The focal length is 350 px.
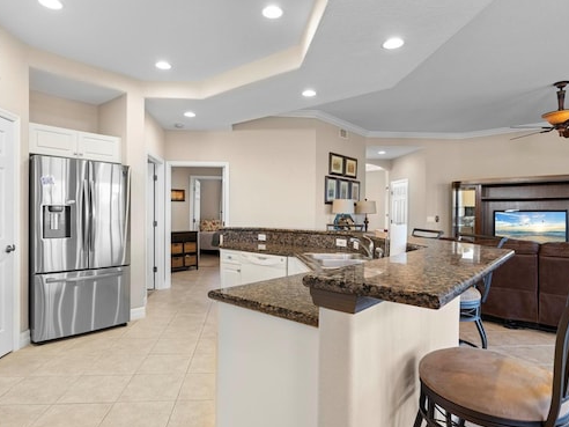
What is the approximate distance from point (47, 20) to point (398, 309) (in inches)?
123

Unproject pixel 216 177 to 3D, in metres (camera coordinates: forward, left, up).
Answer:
(8.13, 1.58, 0.83)

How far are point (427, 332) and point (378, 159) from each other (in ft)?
24.2

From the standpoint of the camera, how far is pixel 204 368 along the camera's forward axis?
8.72 ft

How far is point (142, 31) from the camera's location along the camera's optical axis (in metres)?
2.81

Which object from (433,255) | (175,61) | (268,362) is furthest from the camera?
(175,61)

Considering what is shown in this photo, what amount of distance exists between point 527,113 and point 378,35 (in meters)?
4.38

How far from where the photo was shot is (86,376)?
2.49m

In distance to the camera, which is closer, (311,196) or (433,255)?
(433,255)

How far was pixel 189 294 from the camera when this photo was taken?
194 inches

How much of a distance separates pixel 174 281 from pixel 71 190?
2.95 m

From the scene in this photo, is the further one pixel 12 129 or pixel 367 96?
pixel 367 96

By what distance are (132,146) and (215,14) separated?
1.83m

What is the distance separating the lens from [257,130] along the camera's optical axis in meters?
5.31

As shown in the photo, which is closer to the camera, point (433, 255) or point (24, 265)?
point (433, 255)

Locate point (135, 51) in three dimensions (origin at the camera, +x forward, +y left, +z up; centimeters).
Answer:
(315, 134, 146)

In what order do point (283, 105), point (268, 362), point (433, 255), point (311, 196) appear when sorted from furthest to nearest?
point (311, 196) > point (283, 105) > point (433, 255) > point (268, 362)

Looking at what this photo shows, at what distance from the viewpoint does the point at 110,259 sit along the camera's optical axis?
3.41m

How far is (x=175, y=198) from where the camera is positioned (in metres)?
8.12

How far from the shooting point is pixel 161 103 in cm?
407

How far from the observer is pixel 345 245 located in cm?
348

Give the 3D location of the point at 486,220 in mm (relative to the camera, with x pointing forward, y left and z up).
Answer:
(6319, -3501, -124)

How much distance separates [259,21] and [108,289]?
9.12ft
